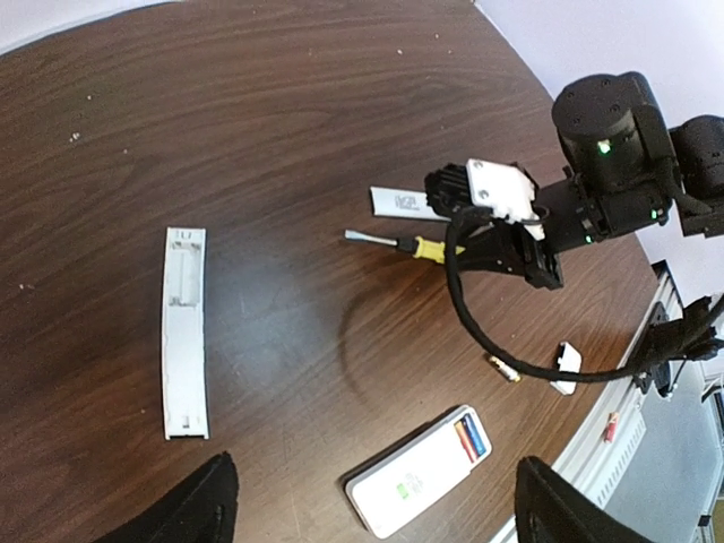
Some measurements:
<question>pixel (244,516) further than 10 centimetres from cam
(a) Yes
(b) No</question>
<answer>(a) Yes</answer>
<question>Who's closer to the camera, pixel (405,166) or pixel (580,298)?
(a) pixel (580,298)
(b) pixel (405,166)</question>
<answer>(b) pixel (405,166)</answer>
<question>depth of pixel (239,129)
(a) 32.5 centimetres
(b) 9.7 centimetres
(c) 17.7 centimetres</question>
<answer>(a) 32.5 centimetres</answer>
<question>Is the gap between the camera and pixel (263,403) smaller than 19 centimetres?
(a) Yes
(b) No</question>
<answer>(b) No</answer>
<question>How far does the camera sit from pixel (371,28)?
(a) 77.4 centimetres
(b) 45.5 centimetres
(c) 131.5 centimetres</question>
<answer>(b) 45.5 centimetres</answer>
<question>Tell me how far into the scene pixel (619,509) sits, measured from the camera.
(a) 19.3 centimetres
(b) 78.8 centimetres
(c) 39.0 centimetres
(d) 9.6 centimetres</question>
<answer>(c) 39.0 centimetres</answer>
<question>dist pixel (580,298) to pixel (239,129)?
(a) 46.0 centimetres
(b) 22.9 centimetres</question>
<answer>(a) 46.0 centimetres</answer>
